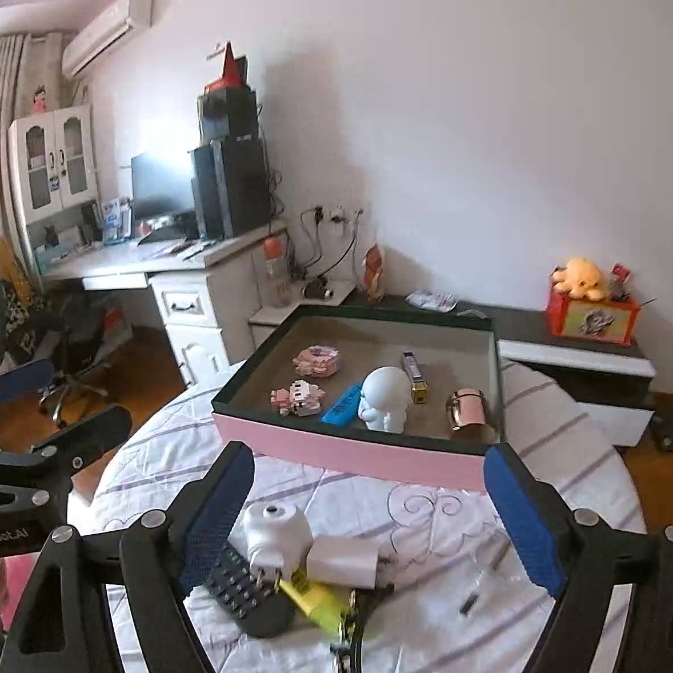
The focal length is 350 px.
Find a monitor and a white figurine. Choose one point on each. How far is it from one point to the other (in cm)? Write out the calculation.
Monitor: pixel (162, 176), depth ≈ 127.3 cm
White figurine: pixel (388, 388), depth ≈ 32.4 cm
Gap in the image plane ≈ 128.1 cm
Depth gap = 127.3 − 32.4 = 94.9 cm
Straight-line distance = √(gap in the image plane² + depth gap²) = √(128.1² + 94.9²) = 159.4 cm
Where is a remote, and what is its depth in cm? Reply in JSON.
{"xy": [264, 612], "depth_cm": 18.8}
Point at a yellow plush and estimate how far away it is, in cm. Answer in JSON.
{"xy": [581, 279], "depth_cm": 99.4}
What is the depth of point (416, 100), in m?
1.01
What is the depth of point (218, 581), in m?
0.21
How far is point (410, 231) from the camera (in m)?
1.29
